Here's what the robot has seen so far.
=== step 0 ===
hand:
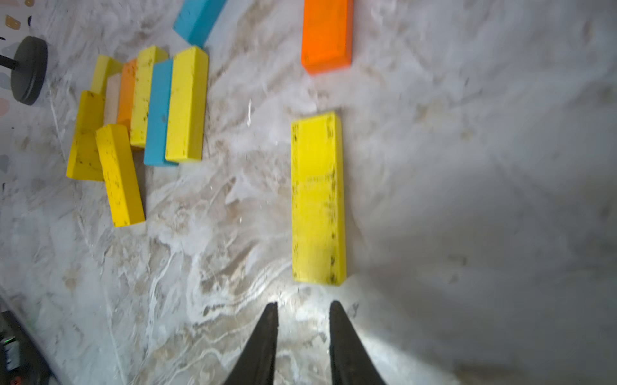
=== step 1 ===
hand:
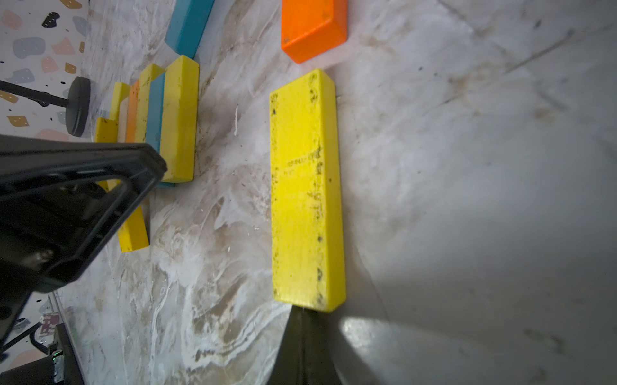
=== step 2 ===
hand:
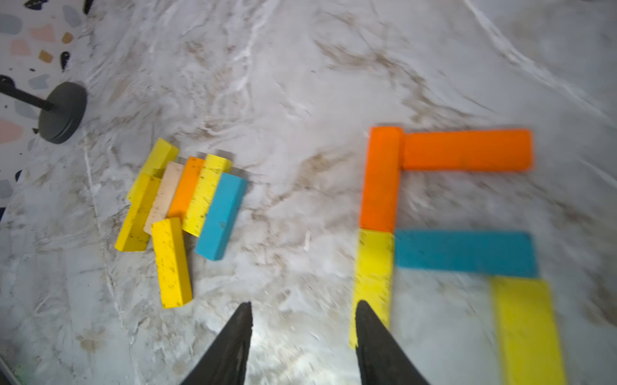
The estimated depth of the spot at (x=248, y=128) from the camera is 26.8 centimetres.
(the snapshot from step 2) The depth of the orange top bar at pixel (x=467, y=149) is 17.4 centimetres.
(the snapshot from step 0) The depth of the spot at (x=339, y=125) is 12.6 centimetres.
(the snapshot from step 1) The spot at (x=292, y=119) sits 9.4 centimetres from the camera.
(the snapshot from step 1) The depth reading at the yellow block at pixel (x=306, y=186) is 8.6 centimetres.
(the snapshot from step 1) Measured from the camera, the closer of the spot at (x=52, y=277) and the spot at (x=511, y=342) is the spot at (x=511, y=342).
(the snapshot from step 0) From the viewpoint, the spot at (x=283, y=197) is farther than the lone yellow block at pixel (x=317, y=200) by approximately 2.7 centimetres.
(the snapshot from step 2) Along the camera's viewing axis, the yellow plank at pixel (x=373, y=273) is 17.8 centimetres out.
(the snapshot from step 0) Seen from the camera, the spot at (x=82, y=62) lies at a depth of 31.3 centimetres.
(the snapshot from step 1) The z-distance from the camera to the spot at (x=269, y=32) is 12.9 centimetres.
